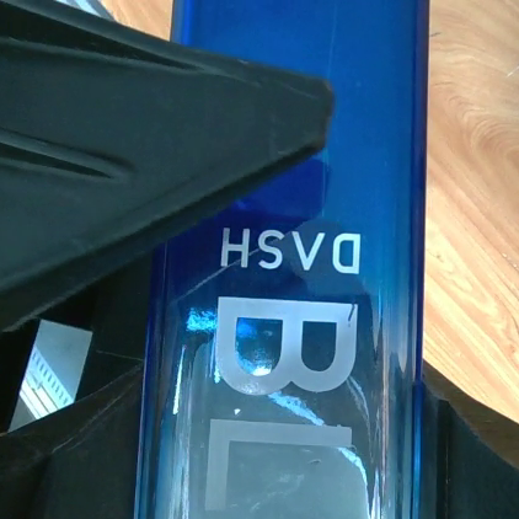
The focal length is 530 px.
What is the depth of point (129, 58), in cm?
8.7
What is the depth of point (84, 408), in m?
0.099
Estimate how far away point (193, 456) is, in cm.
10.2
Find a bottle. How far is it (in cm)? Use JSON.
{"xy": [278, 507], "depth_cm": 9.9}
